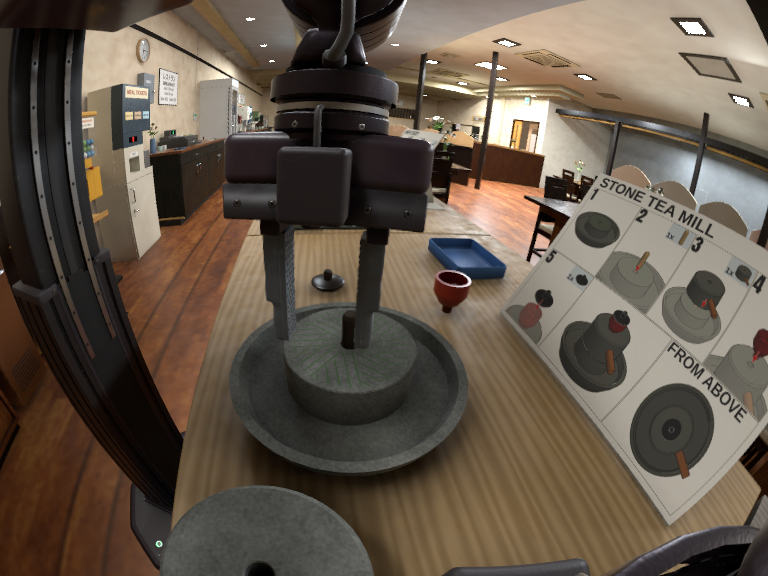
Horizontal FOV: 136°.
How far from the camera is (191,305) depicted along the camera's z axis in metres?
1.833

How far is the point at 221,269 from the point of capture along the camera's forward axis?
90.35 inches

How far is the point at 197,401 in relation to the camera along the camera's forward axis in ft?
0.988

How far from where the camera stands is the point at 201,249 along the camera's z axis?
8.507ft

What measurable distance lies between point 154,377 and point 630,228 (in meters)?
1.808

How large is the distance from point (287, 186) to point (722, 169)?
10336 mm

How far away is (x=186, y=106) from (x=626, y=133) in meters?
11.847

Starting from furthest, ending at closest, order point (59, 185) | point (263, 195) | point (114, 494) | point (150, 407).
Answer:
point (114, 494)
point (150, 407)
point (59, 185)
point (263, 195)

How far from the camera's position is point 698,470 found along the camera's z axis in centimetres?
17.6

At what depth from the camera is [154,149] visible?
106.72 inches

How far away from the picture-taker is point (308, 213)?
0.139 metres

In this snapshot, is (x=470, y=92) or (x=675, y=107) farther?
(x=470, y=92)

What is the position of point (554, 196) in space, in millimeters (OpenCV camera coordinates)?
(1613, -866, 2683)

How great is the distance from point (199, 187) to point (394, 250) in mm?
3872

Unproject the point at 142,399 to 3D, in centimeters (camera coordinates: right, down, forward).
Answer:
(-48.5, 22.4, 49.5)

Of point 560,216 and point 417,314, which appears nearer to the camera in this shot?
point 417,314

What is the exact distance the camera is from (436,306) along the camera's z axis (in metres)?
0.528

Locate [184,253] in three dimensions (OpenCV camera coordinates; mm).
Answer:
(-1780, -308, 2495)

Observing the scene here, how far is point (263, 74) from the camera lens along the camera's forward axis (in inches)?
328.97

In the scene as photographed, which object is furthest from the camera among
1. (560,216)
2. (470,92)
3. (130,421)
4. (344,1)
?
(470,92)

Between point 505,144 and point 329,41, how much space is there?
11.444 m

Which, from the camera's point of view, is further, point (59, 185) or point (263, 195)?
point (59, 185)

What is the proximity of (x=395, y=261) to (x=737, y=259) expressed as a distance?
0.602m
